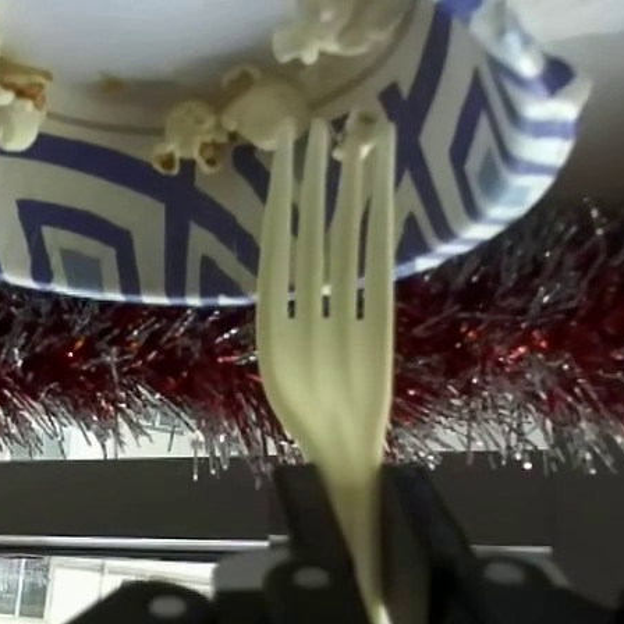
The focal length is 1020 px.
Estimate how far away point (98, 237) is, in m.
0.236
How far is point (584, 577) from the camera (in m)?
0.437
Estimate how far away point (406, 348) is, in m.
0.279
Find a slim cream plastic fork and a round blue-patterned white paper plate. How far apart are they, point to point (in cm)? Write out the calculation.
Slim cream plastic fork: pixel (334, 382), depth ≈ 16.7 cm
Round blue-patterned white paper plate: pixel (95, 215), depth ≈ 23.5 cm
Gap in the image plane ≈ 6.0 cm
Depth gap = 23.5 - 16.7 = 6.8 cm
Distance = sqrt(gap in the image plane^2 + depth gap^2) = sqrt(6.0^2 + 6.8^2) = 9.1 cm
